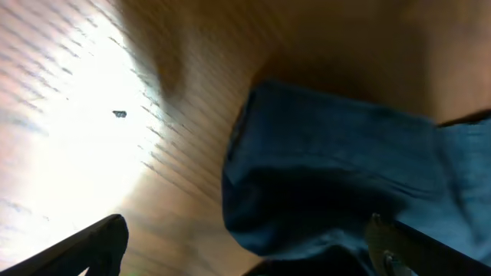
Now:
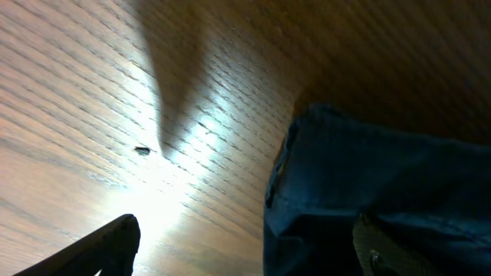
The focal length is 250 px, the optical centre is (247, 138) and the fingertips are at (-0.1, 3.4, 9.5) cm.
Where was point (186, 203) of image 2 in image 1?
[152, 166]
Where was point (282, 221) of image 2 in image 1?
[240, 171]
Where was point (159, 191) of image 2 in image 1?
[129, 154]
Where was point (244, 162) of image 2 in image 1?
[207, 126]
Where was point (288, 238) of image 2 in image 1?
[243, 185]
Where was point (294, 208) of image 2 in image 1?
[251, 158]
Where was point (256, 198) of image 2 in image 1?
[214, 159]
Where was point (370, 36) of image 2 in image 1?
[304, 33]
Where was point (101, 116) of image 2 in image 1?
[85, 78]
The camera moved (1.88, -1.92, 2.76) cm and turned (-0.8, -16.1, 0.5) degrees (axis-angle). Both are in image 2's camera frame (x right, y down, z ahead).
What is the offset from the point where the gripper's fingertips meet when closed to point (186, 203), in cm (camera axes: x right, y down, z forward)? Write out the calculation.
Same point in image 1: (152, 166)
Lens distortion: small
Without the rotation = (152, 166) rotated by (0.8, 16.1, -0.5) degrees = (227, 161)
Shift in y = 161 − 203 = -42 px
Pixels from centre = 161 − 138 = 23 px
Depth = (focal length × move down − pixels from centre × move ahead) / shift = (250 × (-1.92) − 23 × 2.76) / (-42) = (-480 − 63.48) / (-42) = -543.48 / (-42) = 12.9 cm
Right of the camera = (x − centre x) × depth / focal length = (186 − 247) × 12.9 / 250 = -3.1 cm
Down from the camera = (y − centre y) × depth / focal length = (203 − 138) × 12.9 / 250 = 3.4 cm
Offset = (right, down, depth) − fingertips = (-3.1, 3.4, 12.9) − (-0.1, 3.4, 9.5) = (-3.0, 0.0, 3.4) cm
Is that point where the fingertips would close? no
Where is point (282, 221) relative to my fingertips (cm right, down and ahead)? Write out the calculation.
Same point in image 1: (240, 171)
Lens distortion: small
Without the rotation = (240, 171) rotated by (0.8, 16.1, -0.5) degrees = (312, 168)
Shift in y = 168 − 221 = -53 px
Pixels from centre = 168 − 138 = 30 px
Depth = (focal length × move down − pixels from centre × move ahead) / shift = (250 × (-1.92) − 30 × 2.76) / (-53) = (-480 − 82.8) / (-53) = -562.8 / (-53) = 10.6 cm
Right of the camera = (x − centre x) × depth / focal length = (282 − 247) × 10.6 / 250 = 1.5 cm
Down from the camera = (y − centre y) × depth / focal length = (221 − 138) × 10.6 / 250 = 3.5 cm
Offset = (right, down, depth) − fingertips = (1.5, 3.5, 10.6) − (-0.1, 3.4, 9.5) = (1.6, 0.1, 1.1) cm
Is that point where the fingertips would close? maybe
